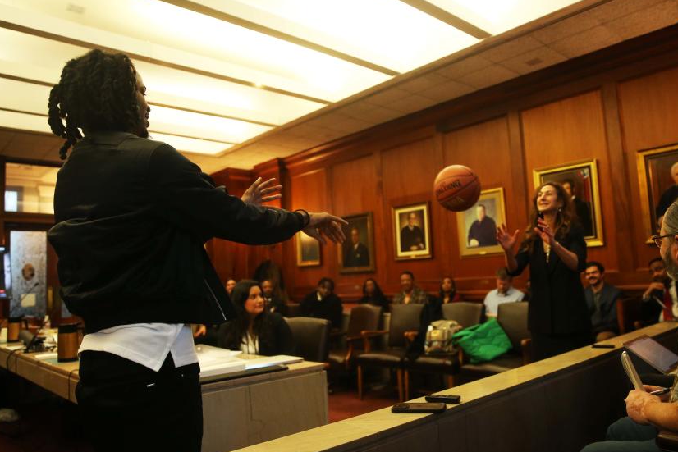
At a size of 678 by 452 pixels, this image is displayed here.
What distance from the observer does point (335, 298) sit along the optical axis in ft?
23.0

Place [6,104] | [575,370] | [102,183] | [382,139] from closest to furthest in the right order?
[102,183]
[575,370]
[6,104]
[382,139]

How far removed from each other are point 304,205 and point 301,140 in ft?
4.41

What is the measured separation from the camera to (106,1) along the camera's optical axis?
442 cm

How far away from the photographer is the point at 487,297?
5.63 m

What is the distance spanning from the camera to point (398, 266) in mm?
7235

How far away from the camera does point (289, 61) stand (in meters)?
5.70

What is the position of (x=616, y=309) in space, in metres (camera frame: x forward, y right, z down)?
(4.55, 2.48, 0.75)

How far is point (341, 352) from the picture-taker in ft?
19.4

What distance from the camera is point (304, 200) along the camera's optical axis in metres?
8.90

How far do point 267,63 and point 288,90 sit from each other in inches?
15.1

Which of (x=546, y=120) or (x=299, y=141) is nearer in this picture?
(x=546, y=120)

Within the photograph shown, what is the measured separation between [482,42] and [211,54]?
2.73 metres

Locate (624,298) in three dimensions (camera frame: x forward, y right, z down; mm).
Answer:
(4796, 2694, 682)

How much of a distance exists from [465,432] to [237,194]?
868 cm

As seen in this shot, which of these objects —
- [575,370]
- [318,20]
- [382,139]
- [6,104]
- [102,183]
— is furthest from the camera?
[382,139]

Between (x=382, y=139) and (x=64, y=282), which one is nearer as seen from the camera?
(x=64, y=282)

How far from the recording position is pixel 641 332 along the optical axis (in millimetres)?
2911

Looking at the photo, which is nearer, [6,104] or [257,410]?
[257,410]

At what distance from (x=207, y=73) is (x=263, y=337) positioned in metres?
2.96

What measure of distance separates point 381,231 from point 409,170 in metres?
1.00

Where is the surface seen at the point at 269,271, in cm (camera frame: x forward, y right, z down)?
(887, -117, 77)

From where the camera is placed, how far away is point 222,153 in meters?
8.39
